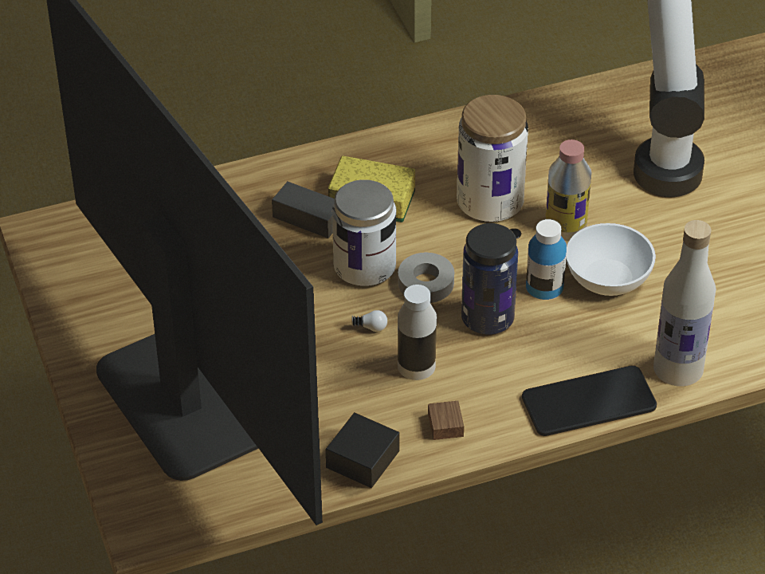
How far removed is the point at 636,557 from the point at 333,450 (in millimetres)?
945

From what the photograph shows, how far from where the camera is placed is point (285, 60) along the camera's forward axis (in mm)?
4094

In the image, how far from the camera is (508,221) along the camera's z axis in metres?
2.78

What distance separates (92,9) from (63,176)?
0.47 metres

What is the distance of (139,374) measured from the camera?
2.59 metres

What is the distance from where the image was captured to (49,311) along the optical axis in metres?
2.67

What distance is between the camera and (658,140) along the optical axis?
9.102ft

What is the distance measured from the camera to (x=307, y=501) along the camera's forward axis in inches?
91.98

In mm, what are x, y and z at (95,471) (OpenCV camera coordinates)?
(-330, 212, 2496)

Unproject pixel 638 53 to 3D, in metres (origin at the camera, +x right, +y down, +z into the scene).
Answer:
(0.484, -0.440, 4.105)

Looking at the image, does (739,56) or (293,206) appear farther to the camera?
(739,56)

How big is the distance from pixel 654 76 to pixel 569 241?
0.23 metres

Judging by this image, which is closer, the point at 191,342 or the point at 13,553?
the point at 191,342

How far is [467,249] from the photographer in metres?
2.56

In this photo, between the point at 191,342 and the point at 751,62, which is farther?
the point at 751,62

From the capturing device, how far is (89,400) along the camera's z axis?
257.2cm

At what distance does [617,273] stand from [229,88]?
4.901 feet
